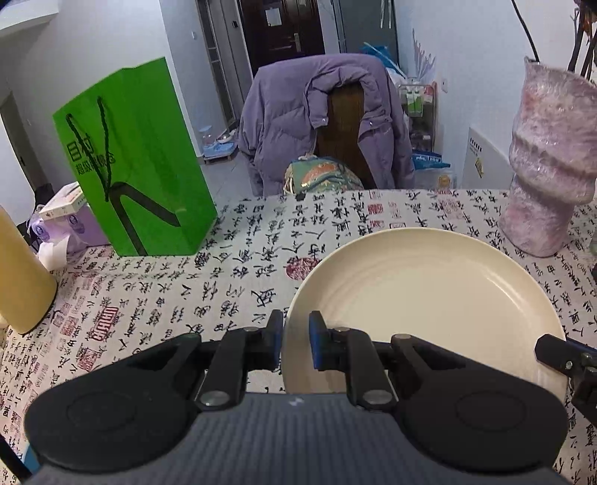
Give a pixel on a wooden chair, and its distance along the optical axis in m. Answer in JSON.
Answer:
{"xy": [344, 133], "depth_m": 0.894}

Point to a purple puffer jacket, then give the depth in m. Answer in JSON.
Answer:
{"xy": [283, 127], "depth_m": 0.903}

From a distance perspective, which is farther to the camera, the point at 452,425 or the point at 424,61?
the point at 424,61

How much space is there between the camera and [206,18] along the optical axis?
2.46m

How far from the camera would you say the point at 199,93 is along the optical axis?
2.51m

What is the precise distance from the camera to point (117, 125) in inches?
10.46

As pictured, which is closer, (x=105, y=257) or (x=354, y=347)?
(x=354, y=347)

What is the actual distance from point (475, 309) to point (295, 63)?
95.5 cm

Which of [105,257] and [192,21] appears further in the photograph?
[192,21]

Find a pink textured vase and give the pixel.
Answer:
(548, 167)

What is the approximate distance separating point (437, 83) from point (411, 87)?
18.0 centimetres

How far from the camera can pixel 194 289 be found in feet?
1.11

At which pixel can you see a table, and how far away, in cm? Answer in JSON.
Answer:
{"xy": [232, 284], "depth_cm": 33.6}

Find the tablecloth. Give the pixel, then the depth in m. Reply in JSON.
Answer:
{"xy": [232, 262], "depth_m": 0.368}

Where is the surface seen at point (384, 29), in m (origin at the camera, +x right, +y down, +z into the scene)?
(0.834, -2.102, 1.968)

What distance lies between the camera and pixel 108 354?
10.90 inches

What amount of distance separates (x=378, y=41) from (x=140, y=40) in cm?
227.9

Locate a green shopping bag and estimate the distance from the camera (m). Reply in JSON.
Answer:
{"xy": [137, 167], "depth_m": 0.305}

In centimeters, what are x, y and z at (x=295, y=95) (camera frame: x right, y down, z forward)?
(-0.7, -52.2, 85.2)

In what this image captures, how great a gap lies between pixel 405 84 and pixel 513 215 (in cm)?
161.2

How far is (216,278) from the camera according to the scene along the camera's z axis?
1.129 feet

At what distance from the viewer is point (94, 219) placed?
16.06 inches

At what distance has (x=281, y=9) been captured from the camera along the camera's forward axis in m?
3.17
